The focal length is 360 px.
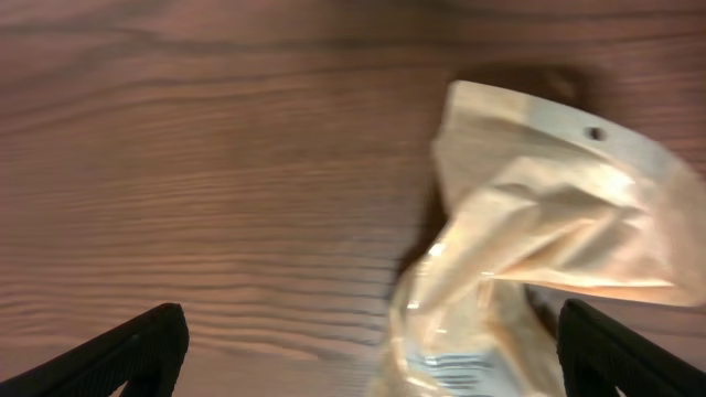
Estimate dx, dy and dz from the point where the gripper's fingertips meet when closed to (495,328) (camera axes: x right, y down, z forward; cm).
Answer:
(7.6, 3.5, 9.6)

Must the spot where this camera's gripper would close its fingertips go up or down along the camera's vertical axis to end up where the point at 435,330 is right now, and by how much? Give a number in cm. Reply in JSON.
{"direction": "down", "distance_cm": 3.6}

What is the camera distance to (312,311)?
0.26 metres

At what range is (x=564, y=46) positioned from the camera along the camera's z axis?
20.7 centimetres

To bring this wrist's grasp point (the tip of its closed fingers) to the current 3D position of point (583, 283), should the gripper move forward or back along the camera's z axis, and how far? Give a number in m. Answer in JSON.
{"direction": "forward", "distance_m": 0.067}

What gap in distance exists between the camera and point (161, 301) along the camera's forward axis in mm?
290

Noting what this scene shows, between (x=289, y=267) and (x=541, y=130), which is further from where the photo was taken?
(x=289, y=267)

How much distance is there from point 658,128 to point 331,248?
0.21 meters

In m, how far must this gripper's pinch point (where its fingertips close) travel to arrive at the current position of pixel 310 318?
0.18

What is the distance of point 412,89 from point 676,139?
0.498 ft

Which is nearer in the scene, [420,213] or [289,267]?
[420,213]

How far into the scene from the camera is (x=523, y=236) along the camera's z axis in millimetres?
172

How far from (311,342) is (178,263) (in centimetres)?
12.3

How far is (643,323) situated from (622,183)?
0.346 feet

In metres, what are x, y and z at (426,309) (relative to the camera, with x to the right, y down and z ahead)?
(0.037, 0.058, 0.188)

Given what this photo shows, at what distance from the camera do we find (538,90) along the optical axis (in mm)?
213

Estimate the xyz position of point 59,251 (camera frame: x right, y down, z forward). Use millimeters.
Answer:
(-261, 46, 311)

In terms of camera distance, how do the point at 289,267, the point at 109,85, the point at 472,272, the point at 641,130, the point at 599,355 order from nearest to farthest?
the point at 599,355 < the point at 472,272 < the point at 641,130 < the point at 289,267 < the point at 109,85

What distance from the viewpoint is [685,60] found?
0.638 feet

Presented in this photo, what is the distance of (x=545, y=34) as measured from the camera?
0.21 meters

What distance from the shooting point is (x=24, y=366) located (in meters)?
0.33

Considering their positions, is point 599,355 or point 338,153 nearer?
point 599,355

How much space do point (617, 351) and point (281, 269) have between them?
8.83 inches

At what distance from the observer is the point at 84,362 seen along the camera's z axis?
0.212ft

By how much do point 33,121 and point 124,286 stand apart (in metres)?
0.16

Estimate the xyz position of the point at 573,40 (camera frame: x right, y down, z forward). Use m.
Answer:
(0.126, -0.092, 0.206)

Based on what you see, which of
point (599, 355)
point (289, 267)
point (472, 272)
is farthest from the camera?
point (289, 267)
